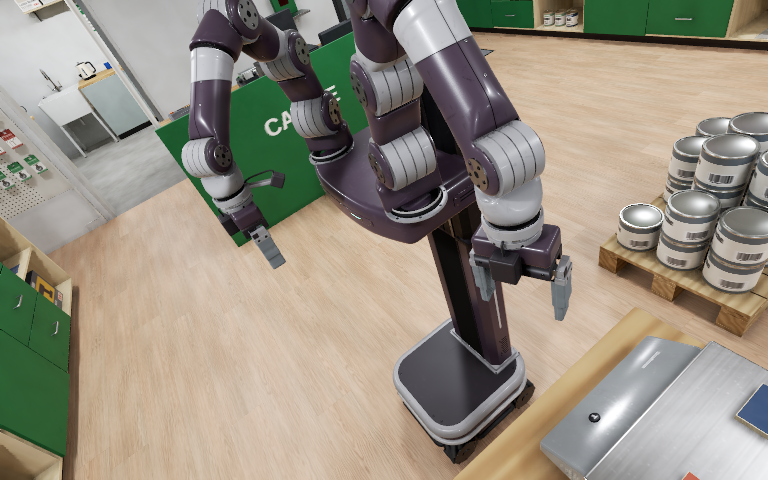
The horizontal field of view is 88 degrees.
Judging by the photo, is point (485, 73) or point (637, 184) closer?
point (485, 73)

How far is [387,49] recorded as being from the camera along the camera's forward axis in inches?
20.45

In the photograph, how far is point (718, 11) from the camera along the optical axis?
2994mm

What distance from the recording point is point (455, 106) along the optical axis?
39.9 centimetres

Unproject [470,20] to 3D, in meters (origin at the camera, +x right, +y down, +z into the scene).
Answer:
(1.090, -2.766, 5.033)

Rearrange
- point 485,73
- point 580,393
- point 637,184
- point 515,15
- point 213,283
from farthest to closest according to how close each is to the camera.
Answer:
point 515,15
point 213,283
point 637,184
point 580,393
point 485,73

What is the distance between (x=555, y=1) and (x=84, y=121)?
6989 millimetres

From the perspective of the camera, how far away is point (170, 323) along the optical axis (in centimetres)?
263.0

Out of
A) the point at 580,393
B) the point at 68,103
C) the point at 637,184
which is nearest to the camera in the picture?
the point at 580,393

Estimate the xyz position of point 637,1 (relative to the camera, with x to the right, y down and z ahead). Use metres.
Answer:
(2.155, -2.027, 3.395)

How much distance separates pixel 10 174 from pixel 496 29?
17.305 feet

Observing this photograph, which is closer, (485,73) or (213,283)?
(485,73)

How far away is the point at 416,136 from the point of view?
0.685 m

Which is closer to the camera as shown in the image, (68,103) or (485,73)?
(485,73)

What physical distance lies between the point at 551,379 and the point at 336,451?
95.2 cm

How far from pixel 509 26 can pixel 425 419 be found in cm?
462.0

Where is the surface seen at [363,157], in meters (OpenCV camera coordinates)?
(-0.051, -0.205, 0.993)

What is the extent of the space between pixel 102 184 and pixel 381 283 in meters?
4.516

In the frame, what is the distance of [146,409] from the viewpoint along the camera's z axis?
7.076 ft

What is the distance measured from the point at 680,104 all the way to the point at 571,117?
68.8 centimetres

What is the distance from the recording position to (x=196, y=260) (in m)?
3.100

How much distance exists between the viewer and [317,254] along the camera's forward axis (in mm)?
2719

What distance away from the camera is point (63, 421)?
210.1 cm
